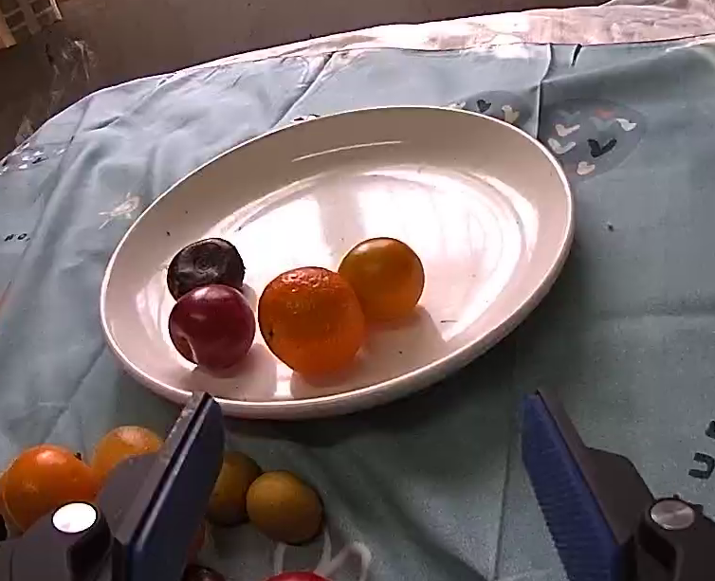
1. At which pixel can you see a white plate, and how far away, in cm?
(480, 167), 34 cm
